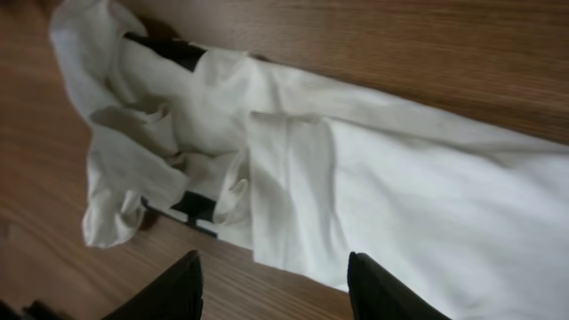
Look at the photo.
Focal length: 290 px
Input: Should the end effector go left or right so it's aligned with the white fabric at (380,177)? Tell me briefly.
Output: To reach the white fabric at (380,177), the hand has to go right.
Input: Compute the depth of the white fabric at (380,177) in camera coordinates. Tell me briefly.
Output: Measured from the camera, the white fabric at (380,177) is 180 mm away.
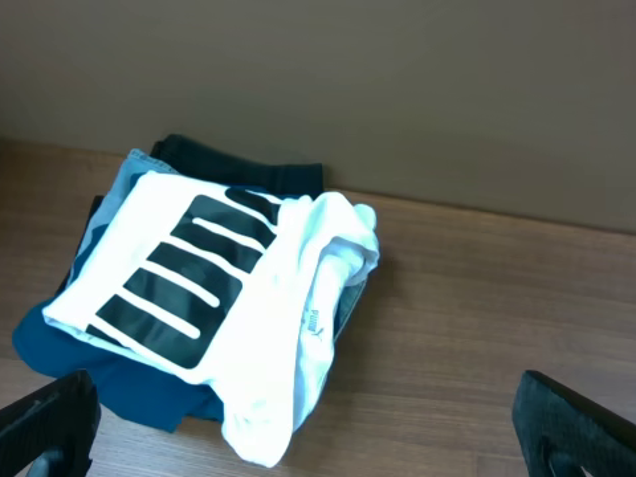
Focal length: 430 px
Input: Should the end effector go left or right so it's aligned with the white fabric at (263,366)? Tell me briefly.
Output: To reach the white fabric at (263,366), the hand has to go left.
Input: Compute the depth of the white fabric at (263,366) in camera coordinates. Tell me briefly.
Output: Measured from the camera, the white fabric at (263,366) is 311 mm away.
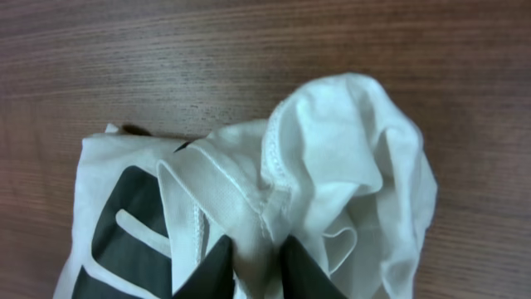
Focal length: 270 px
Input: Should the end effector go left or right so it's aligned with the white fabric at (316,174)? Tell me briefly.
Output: To reach the white fabric at (316,174), the hand has to go right.
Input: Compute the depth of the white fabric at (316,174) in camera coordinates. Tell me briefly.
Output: Measured from the camera, the white fabric at (316,174) is 94 mm away.
